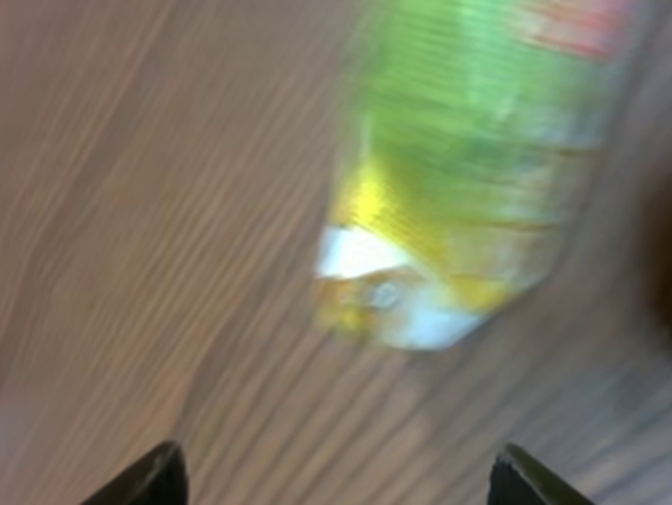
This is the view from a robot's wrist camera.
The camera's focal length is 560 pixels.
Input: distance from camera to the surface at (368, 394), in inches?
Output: 8
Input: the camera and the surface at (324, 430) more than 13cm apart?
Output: Yes
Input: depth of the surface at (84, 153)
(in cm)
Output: 23
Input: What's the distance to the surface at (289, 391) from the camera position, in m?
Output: 0.21
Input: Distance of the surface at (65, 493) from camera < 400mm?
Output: Yes
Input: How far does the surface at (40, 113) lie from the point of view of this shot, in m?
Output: 0.24
